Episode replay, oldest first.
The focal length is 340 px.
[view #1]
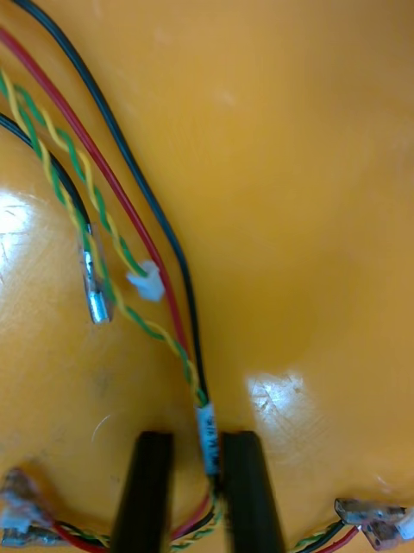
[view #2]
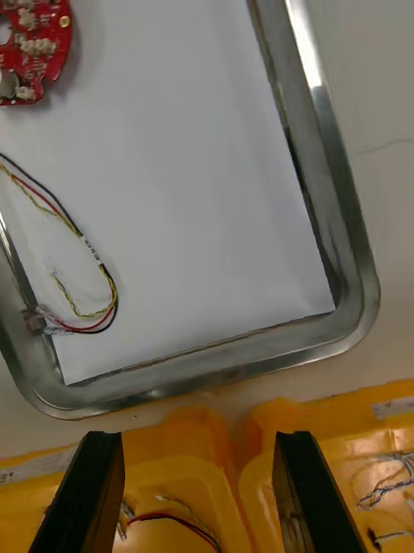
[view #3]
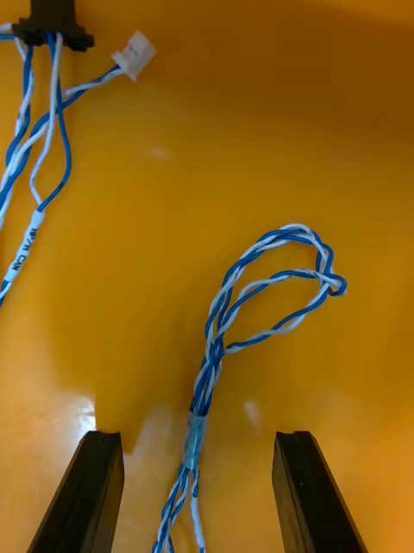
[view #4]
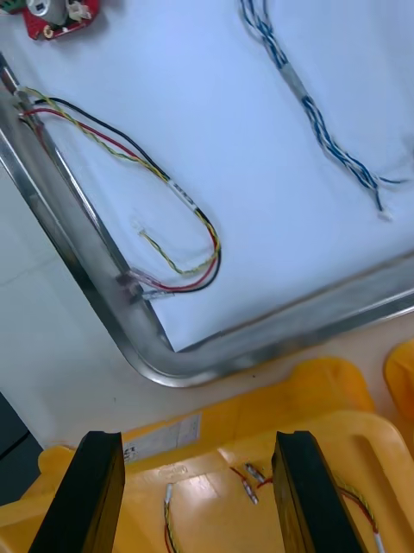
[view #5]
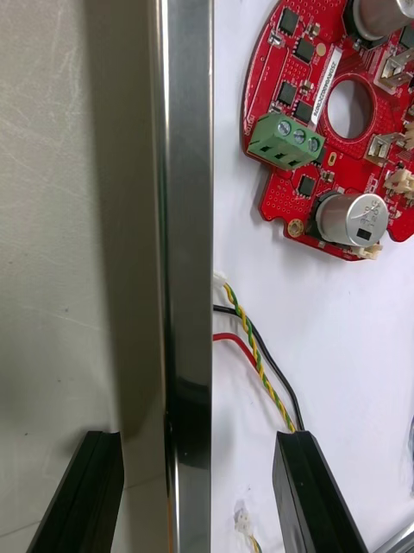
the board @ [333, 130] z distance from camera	0.11 m
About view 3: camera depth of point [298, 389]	0.10 m
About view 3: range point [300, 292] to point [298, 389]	0.03 m
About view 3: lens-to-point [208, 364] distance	0.09 m
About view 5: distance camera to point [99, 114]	0.08 m
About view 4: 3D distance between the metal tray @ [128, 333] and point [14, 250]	0.11 m
